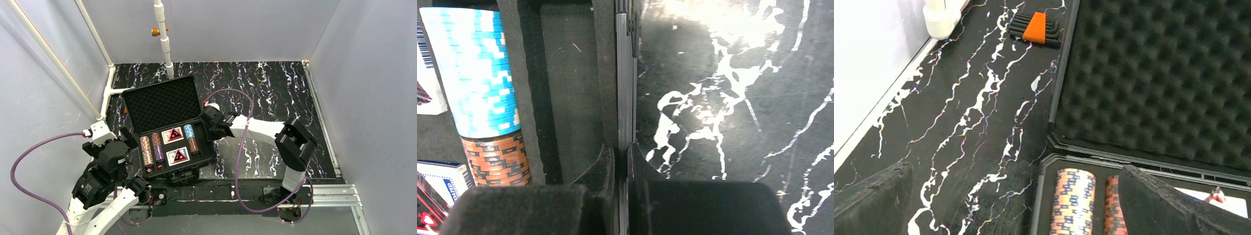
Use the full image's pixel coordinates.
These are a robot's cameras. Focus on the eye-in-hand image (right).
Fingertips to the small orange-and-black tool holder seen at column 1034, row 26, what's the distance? The small orange-and-black tool holder seen at column 1034, row 26 is located 37.7cm from the end effector's fingertips.
